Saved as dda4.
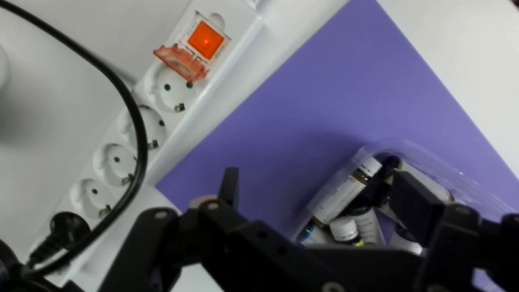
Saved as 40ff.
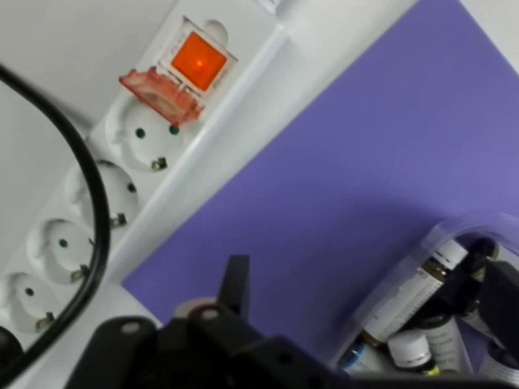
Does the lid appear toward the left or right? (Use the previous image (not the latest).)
right
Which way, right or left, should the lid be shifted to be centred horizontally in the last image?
left
